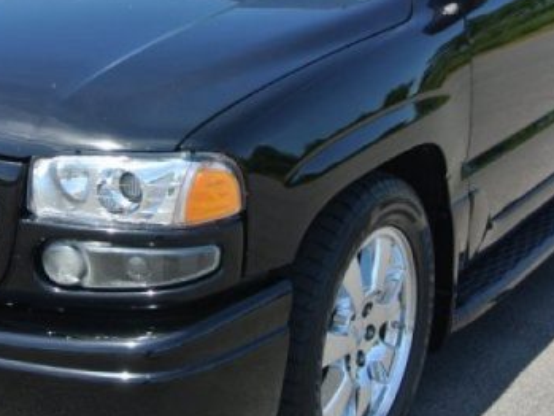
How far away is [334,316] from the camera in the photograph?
340cm

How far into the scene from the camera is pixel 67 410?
9.34ft

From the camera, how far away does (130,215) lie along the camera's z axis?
9.33 ft

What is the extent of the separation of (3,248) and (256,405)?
0.68m

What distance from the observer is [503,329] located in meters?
4.88

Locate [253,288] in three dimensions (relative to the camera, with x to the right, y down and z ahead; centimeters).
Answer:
(-5, 18, 301)

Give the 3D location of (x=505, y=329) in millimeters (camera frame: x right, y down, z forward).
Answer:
(816, 434, 4877)

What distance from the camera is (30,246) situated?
2851 millimetres

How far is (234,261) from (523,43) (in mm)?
1720

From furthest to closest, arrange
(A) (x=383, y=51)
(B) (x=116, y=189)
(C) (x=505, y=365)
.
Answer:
1. (C) (x=505, y=365)
2. (A) (x=383, y=51)
3. (B) (x=116, y=189)

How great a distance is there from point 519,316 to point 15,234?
263 cm

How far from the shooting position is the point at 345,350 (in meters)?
3.49

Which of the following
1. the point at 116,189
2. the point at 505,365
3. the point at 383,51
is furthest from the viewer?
the point at 505,365

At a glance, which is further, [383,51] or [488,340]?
[488,340]

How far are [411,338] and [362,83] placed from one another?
83cm

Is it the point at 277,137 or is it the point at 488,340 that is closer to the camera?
the point at 277,137

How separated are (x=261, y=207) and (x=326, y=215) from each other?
1.08ft

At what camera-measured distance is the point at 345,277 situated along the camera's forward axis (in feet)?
11.2

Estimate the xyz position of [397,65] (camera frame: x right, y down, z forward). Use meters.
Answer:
(0.32, -0.37, 3.52)

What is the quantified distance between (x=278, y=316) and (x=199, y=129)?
47cm

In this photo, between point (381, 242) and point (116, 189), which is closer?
point (116, 189)

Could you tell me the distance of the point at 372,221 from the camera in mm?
3402

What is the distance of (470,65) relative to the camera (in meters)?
3.91
